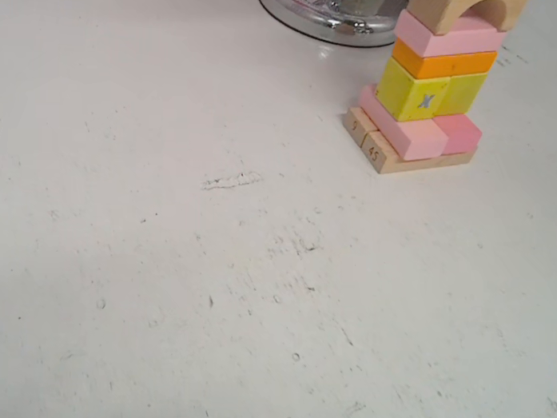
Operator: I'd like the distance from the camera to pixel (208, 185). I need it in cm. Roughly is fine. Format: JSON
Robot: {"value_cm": 32}
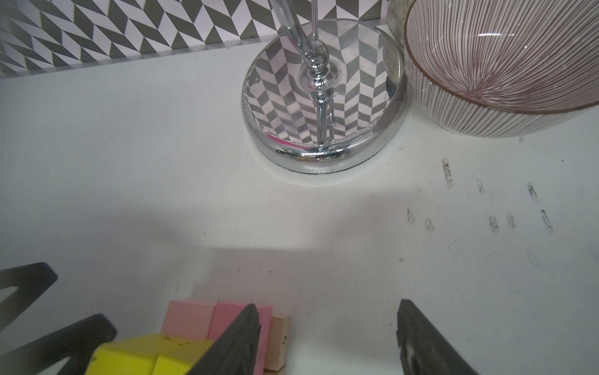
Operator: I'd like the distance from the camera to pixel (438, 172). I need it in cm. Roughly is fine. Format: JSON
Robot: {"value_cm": 15}
